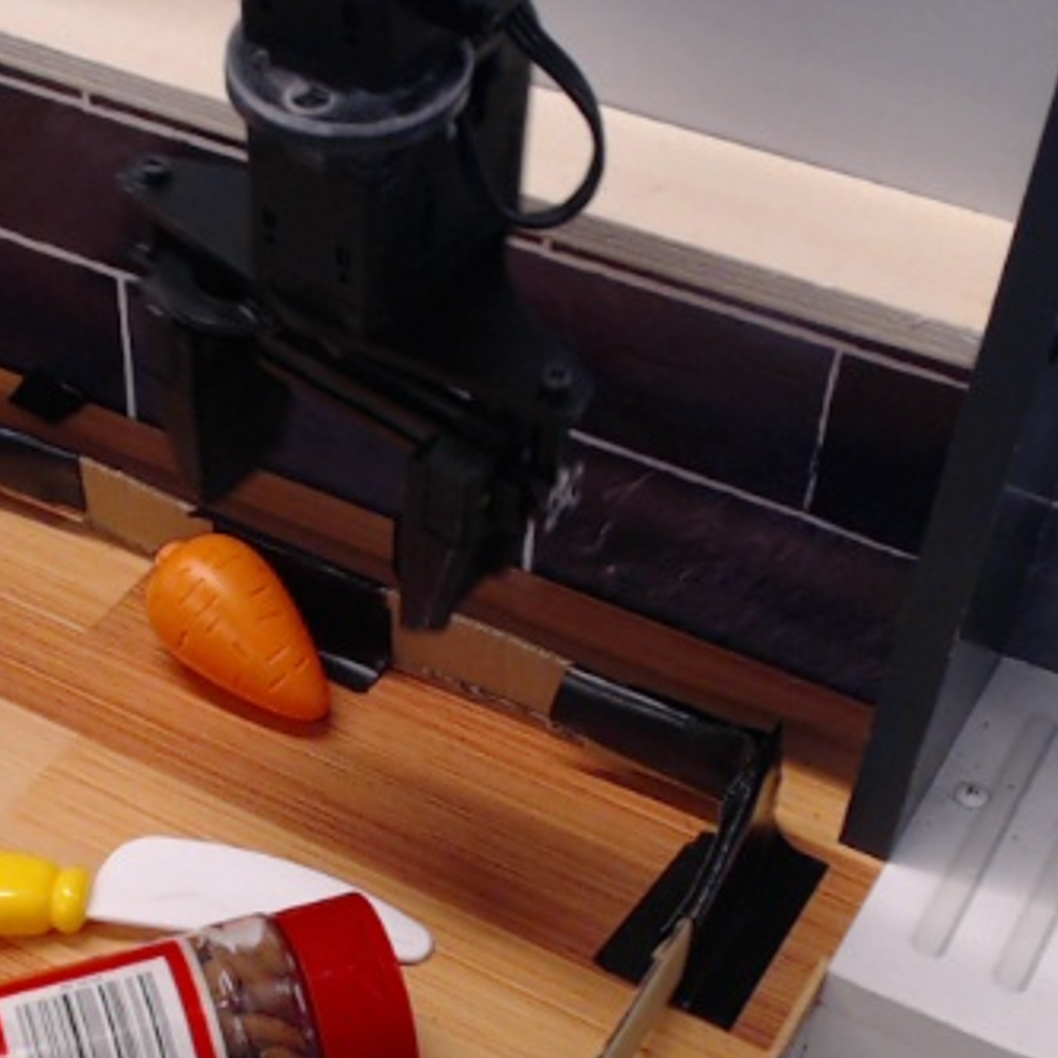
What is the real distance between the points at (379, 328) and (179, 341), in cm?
4.9
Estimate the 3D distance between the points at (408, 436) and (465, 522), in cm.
2.2
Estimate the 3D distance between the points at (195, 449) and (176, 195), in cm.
5.2
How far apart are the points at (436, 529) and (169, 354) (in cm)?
6.6
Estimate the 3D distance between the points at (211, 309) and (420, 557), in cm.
6.3
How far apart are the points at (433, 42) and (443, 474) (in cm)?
7.3
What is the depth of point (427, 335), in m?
0.337
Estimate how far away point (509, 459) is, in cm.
34.4
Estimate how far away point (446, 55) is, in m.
0.307
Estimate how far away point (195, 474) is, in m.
0.398
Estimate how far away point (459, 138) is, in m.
0.322
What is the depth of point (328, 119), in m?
0.300
